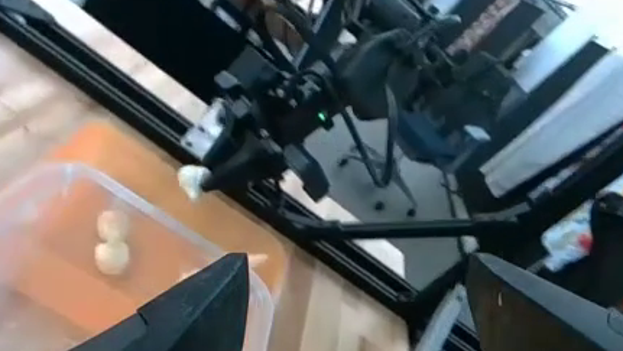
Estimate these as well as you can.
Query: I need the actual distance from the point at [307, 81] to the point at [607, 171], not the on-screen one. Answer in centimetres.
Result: About 41.4 cm.
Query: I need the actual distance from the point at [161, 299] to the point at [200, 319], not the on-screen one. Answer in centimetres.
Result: About 1.0 cm.
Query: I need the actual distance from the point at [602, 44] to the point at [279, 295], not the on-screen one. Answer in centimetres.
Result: About 458.1 cm.
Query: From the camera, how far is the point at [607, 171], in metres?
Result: About 0.585 m.
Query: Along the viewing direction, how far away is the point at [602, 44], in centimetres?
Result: About 411.7 cm.
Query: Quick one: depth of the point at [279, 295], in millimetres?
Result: About 593 mm.
